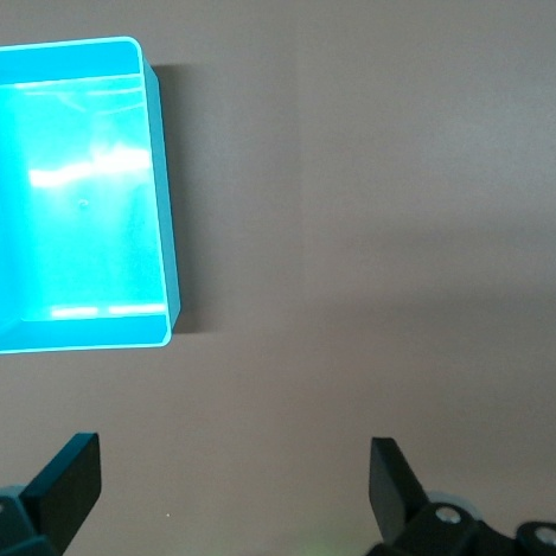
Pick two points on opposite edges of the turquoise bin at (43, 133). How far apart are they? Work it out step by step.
Actual size ≈ 32.3 cm
Opposite edges: (29, 45), (59, 348)
Apparent size = √((59 − 29)² + (348 − 45)²) = 304 px
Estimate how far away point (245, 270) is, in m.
0.596
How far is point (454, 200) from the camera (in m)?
0.571
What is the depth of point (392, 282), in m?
0.594
